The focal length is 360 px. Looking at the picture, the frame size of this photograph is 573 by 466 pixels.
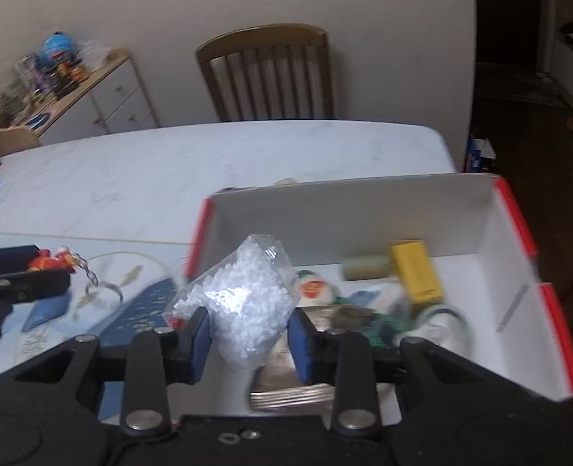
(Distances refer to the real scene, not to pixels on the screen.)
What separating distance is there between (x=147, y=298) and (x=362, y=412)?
1.263 feet

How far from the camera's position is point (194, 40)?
46.06 inches

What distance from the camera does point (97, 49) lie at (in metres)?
1.126

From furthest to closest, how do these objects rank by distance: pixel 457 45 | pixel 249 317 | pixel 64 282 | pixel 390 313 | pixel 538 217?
pixel 538 217 → pixel 457 45 → pixel 390 313 → pixel 64 282 → pixel 249 317

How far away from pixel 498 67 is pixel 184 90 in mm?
2388

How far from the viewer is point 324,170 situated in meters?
0.512

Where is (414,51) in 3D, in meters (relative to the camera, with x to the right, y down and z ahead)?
(0.458, -0.622, 1.087)

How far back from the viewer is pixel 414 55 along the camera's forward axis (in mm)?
1096

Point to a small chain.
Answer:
(90, 274)

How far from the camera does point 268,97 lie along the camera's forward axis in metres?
1.247

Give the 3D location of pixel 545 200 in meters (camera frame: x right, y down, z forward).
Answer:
(1.231, -0.148, 1.378)

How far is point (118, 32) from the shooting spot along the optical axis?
1.151 metres

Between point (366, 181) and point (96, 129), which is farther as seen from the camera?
point (96, 129)

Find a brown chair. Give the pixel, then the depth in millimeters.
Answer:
(267, 71), 1188 millimeters

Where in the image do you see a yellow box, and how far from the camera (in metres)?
(417,272), 0.329 metres

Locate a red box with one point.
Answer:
(517, 211)

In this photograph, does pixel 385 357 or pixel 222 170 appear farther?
pixel 222 170

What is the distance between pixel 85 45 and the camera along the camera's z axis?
112.0 centimetres

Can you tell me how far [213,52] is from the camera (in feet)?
3.613

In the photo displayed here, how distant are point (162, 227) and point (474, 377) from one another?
18.34 inches

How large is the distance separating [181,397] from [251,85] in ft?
3.877
